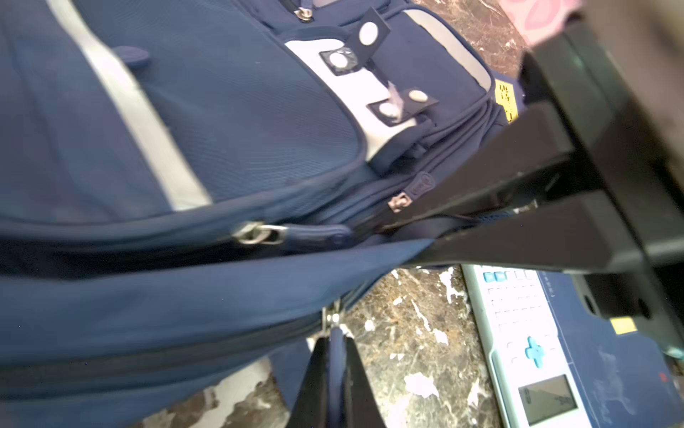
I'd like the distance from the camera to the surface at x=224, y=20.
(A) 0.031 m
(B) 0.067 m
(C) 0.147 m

(C)

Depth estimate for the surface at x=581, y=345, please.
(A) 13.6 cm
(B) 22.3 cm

(B)

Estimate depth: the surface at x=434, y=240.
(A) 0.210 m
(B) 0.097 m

(B)

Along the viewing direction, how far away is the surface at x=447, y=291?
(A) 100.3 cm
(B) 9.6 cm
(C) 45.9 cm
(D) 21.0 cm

(D)

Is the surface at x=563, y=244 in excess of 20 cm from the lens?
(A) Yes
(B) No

(B)

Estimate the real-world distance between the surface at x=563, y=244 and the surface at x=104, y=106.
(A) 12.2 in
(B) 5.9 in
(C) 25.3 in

(B)

